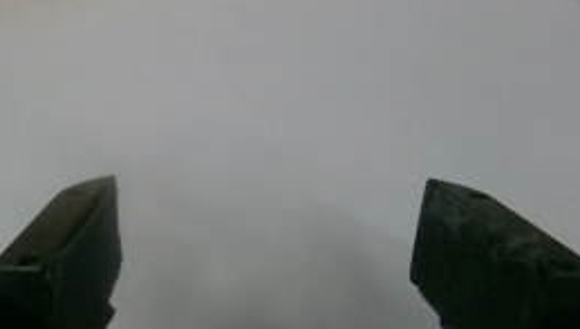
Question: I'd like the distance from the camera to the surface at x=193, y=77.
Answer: 20.0 centimetres

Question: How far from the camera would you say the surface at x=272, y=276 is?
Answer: 15.3 centimetres

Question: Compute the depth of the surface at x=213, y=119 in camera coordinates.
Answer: 18.8 centimetres

